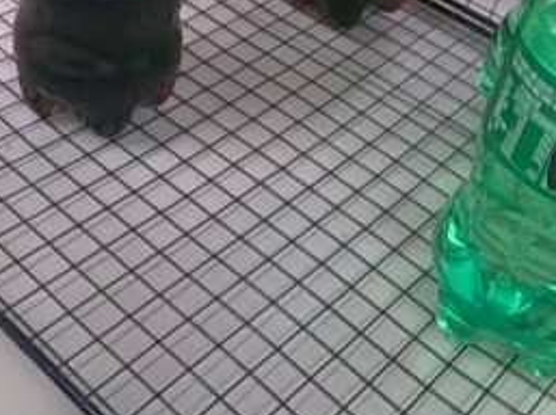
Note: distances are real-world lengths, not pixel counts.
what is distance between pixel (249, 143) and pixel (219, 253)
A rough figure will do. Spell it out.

six centimetres

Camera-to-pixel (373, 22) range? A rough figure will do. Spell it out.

forty-one centimetres

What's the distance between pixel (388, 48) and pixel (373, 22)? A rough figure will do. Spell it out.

two centimetres

